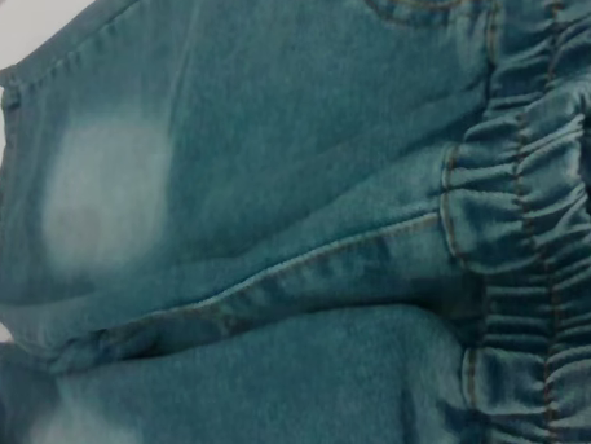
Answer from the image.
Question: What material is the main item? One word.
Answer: Denim

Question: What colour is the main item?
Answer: Faded blue

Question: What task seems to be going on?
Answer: Handling or folding clothes

Question: Which is further into the scene, the spot located at x=309, y=231 or the spot at pixel x=171, y=293?
Answer: the spot at pixel x=171, y=293

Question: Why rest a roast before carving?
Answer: To keep the juices in

Question: Does the spot at pixel x=124, y=42 lie beyond 940 mm of the camera? (yes/no)
Answer: no

Question: Where along the depth axis is the spot at pixel x=314, y=281, counting from the camera? Roughly is fine.
Answer: 290 mm

